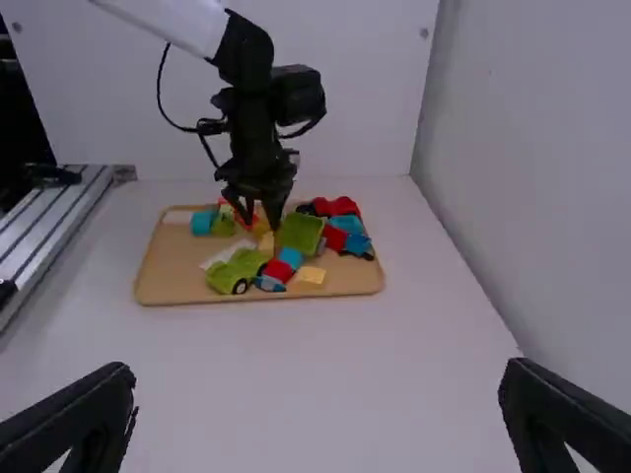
Question: From this vantage point, how far off is the spot at column 406, row 427, in cm?
Answer: 42.0 cm.

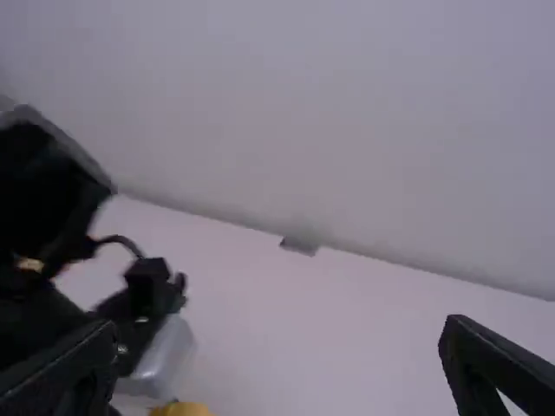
Question: From this vantage point, how far off is the spot at column 536, row 96, in cm?
Answer: 38.8 cm.

